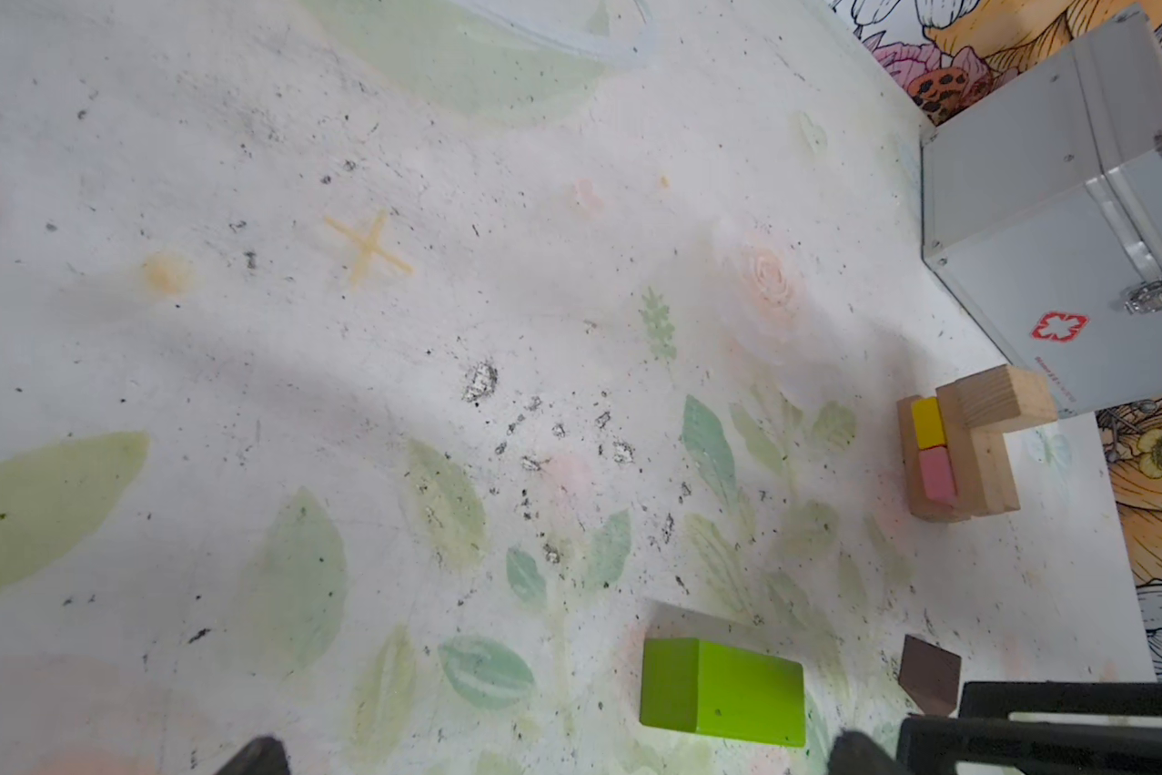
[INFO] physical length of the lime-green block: 6.6 centimetres
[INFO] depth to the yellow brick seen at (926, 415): 38.8 centimetres
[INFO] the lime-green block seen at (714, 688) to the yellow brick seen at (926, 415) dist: 26.1 centimetres
